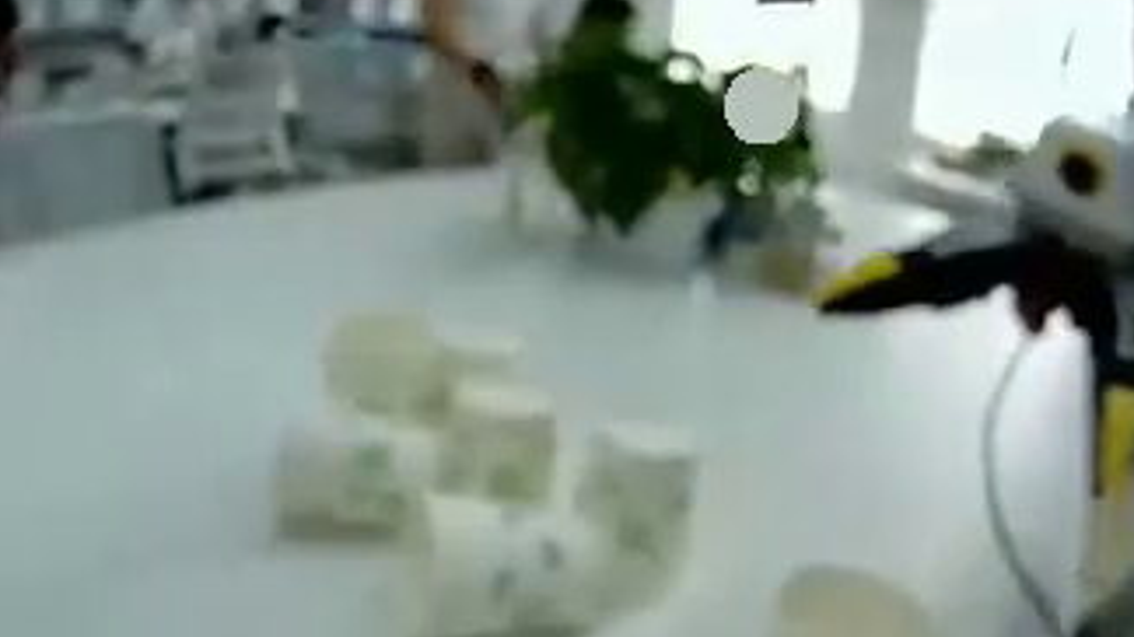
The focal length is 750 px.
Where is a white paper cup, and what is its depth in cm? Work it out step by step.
Location: (355, 470)
Edge pixels: (274, 474), (428, 474)
Apparent size = 428 - 274 = 154 px
Real size ~ 8.2 cm
Depth = focal length * real size / apparent size = 750 * 8.2 / 154 = 39.9 cm
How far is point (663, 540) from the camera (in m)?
0.36
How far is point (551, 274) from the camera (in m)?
0.88
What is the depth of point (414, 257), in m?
0.91
